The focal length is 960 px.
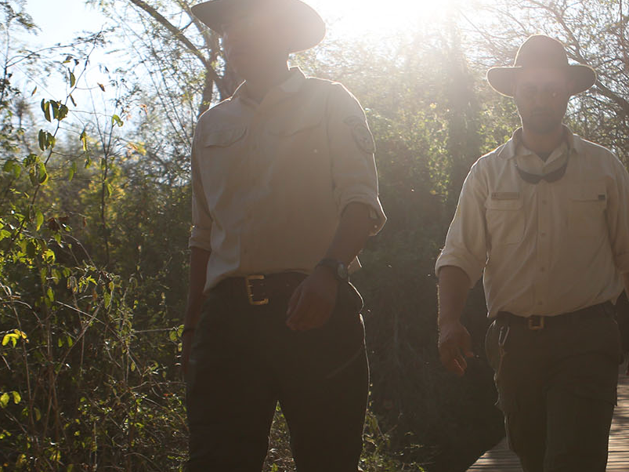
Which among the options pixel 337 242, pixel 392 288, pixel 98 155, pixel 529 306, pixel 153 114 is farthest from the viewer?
pixel 153 114

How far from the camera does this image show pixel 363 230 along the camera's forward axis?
8.92 ft

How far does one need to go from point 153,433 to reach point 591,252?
2709mm

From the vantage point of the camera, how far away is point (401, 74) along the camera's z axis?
14.7m

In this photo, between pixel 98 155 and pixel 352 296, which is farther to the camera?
pixel 98 155

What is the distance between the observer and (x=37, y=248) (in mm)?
4098

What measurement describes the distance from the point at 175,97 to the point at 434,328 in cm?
467

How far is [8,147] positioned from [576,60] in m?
9.28

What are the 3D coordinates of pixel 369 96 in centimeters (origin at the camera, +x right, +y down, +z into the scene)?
(82, -203, 1432)

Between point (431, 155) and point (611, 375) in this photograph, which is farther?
point (431, 155)

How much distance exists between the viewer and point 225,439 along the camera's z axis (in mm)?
2620

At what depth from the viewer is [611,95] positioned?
12055 mm

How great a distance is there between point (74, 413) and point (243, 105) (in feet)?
7.56

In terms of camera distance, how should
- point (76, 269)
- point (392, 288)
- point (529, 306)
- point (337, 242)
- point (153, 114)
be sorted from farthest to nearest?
point (153, 114) > point (392, 288) > point (76, 269) > point (529, 306) > point (337, 242)

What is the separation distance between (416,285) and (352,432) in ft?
27.8

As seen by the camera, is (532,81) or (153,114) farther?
(153,114)

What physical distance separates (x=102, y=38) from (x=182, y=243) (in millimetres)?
4478

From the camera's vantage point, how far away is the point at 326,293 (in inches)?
100

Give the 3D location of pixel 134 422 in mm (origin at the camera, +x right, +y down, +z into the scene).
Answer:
(-827, 877, 4660)

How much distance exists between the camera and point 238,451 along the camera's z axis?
8.62 ft

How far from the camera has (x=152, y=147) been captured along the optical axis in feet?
51.0

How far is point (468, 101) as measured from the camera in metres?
13.4

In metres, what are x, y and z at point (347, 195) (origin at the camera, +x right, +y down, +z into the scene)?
(0.10, -0.11, 2.79)
